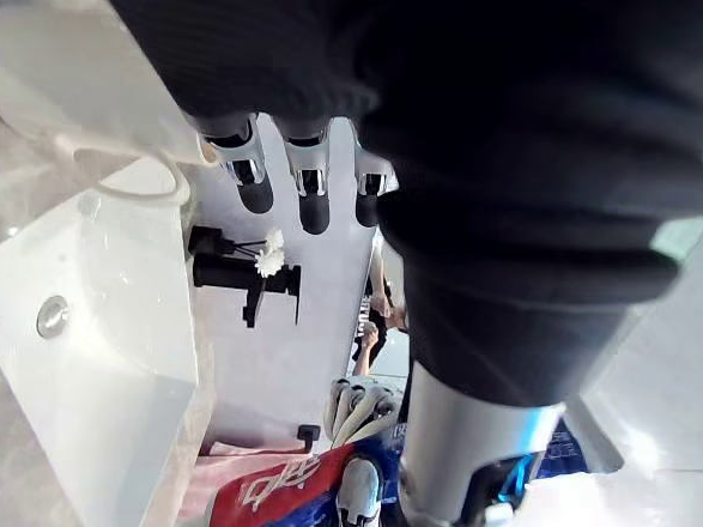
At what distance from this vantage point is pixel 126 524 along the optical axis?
0.444 m

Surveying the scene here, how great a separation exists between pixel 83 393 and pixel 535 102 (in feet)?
2.004

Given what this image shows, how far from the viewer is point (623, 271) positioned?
6.0 cm

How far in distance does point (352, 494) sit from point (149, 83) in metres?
0.234

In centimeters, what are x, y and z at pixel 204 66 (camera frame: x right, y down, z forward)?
(-2.8, -3.8, 7.0)

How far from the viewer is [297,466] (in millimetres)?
187

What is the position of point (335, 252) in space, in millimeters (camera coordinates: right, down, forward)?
(-28, -20, 682)

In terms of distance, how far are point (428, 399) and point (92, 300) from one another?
0.576 meters

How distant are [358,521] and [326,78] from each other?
0.164m

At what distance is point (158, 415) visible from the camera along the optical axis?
22.66 inches

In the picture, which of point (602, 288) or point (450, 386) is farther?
point (450, 386)

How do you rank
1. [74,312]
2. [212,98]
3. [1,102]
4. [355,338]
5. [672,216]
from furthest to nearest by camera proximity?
[355,338], [74,312], [1,102], [212,98], [672,216]

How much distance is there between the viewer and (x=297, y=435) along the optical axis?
95.1 cm

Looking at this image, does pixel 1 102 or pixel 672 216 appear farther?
pixel 1 102

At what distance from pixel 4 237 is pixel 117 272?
31.4 centimetres

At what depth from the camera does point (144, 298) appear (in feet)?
1.810

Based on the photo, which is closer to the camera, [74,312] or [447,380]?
[447,380]

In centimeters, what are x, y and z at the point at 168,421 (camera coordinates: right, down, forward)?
(-29.2, 25.3, 57.6)

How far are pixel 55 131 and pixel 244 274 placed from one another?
0.384 meters

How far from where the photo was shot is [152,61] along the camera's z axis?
7.4 cm

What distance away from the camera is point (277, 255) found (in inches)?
23.27

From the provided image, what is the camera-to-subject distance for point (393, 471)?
0.147 meters

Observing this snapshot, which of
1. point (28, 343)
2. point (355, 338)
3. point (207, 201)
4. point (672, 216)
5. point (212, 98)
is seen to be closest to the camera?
point (672, 216)
